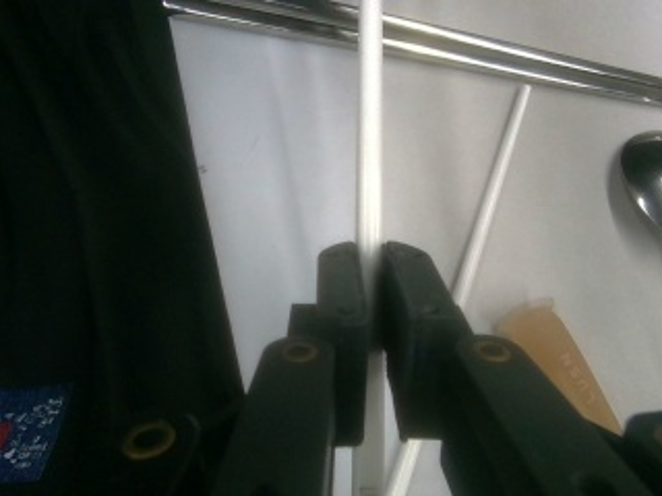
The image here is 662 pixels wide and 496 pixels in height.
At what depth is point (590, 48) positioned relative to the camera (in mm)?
175

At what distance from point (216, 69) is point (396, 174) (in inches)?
3.16

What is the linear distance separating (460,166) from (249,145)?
3.18 inches

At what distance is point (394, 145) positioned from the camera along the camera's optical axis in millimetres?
172

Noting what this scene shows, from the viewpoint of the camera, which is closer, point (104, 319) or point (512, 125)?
point (512, 125)

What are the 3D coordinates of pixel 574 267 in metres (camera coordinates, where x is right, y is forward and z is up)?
(0.093, 0.171, -0.007)

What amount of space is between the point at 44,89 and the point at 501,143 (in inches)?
8.31

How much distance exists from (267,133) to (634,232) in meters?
0.14

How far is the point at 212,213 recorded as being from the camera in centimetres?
17.0

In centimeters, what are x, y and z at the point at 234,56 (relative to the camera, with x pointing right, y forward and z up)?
(-3.7, 17.3, 7.4)

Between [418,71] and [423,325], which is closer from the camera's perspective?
[423,325]

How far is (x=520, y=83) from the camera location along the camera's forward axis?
0.17 m

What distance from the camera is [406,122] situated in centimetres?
17.3

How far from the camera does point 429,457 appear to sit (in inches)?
6.56

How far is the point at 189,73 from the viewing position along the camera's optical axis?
173 millimetres

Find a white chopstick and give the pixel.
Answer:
(369, 125)

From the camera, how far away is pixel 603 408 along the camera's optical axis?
0.507 ft

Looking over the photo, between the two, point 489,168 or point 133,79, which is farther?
point 133,79
